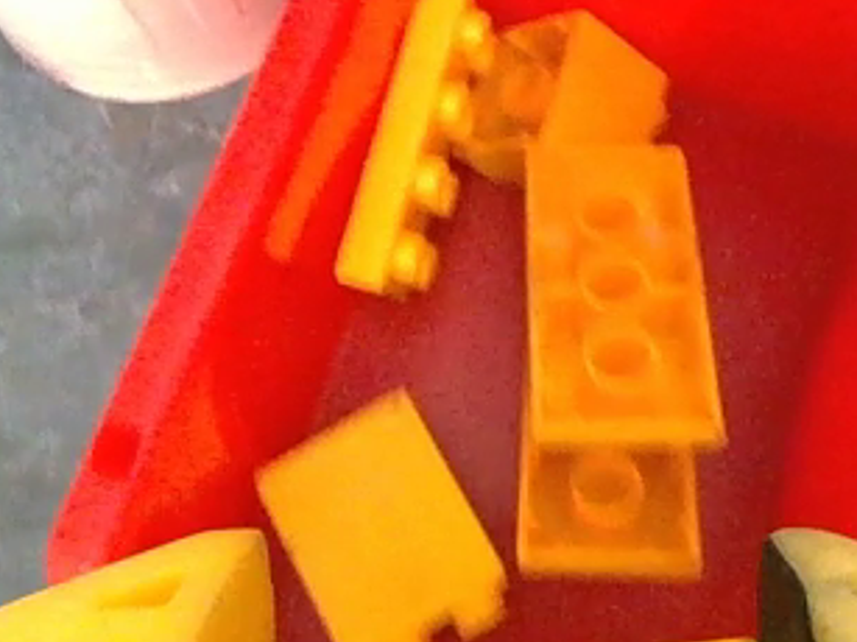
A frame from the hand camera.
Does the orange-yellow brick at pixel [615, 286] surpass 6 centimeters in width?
No.
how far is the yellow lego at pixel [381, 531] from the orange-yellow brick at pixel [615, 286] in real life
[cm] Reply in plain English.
I'd say 6.1 centimeters.
